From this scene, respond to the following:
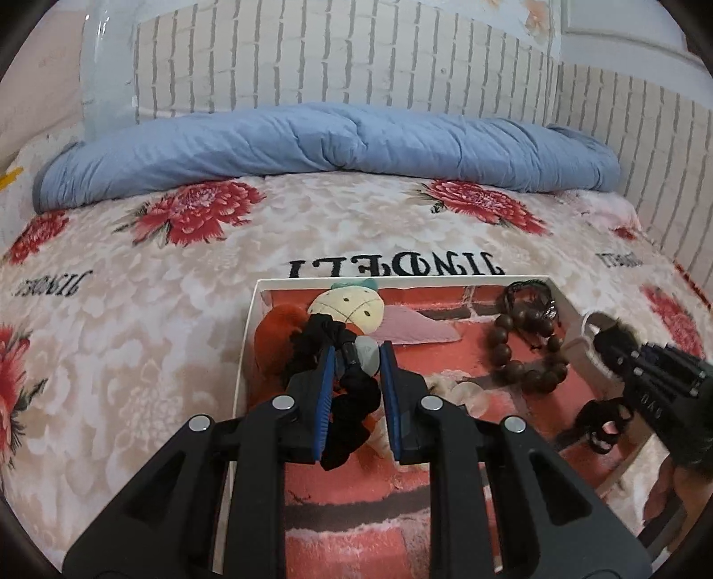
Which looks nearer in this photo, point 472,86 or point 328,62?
point 328,62

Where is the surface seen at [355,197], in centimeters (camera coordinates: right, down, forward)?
(-0.2, -15.2, 47.3)

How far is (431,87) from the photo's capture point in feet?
2.740

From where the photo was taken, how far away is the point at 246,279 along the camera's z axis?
0.277 metres

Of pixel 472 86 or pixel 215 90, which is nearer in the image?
pixel 215 90

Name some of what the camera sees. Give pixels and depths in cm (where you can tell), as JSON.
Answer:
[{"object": "wooden bead bracelet", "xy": [530, 351]}, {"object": "black hair tie", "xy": [601, 422]}, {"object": "white-rimmed tray", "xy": [250, 339]}, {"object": "black scrunchie", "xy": [351, 401], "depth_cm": 9.8}, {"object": "pineapple clip", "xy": [347, 307], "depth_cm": 19.8}, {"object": "rolled blue quilt", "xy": [321, 146], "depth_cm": 53.6}]

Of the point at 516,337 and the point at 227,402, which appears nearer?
the point at 227,402

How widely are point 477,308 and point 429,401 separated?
0.736 ft

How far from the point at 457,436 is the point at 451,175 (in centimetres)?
66.3

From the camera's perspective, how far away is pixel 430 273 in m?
0.312

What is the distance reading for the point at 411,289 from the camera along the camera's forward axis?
25.7cm

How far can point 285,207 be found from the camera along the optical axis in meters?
0.425

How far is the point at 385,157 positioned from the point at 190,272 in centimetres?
47.0

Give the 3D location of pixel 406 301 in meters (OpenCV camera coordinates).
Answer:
(0.048, 0.017, 0.261)

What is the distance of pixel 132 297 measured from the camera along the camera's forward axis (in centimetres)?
23.3

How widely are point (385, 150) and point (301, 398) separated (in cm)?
58.9

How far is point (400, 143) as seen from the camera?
56.4 centimetres

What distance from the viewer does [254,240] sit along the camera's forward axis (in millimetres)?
343
